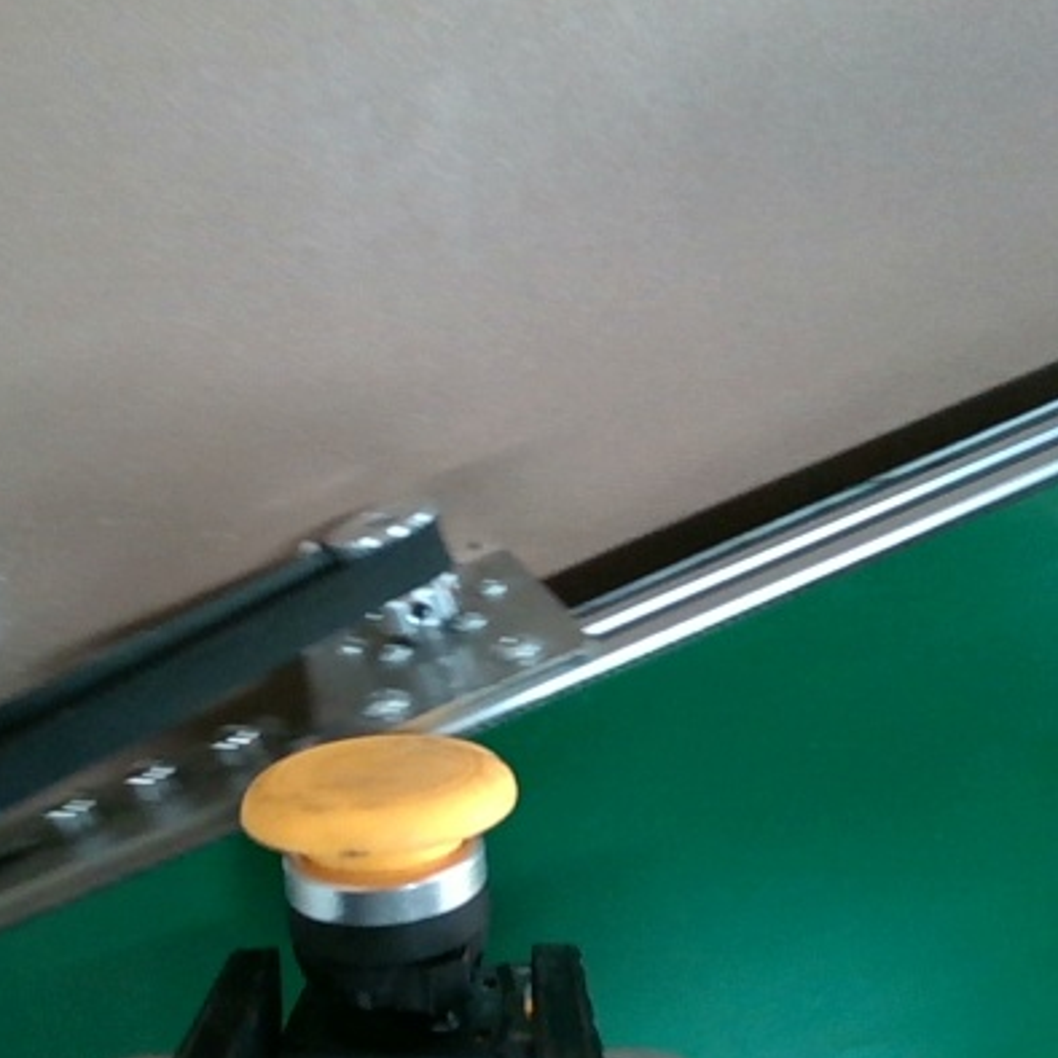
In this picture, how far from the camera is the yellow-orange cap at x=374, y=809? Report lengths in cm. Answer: 13.9
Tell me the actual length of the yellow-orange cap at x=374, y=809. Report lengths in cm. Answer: 3.7
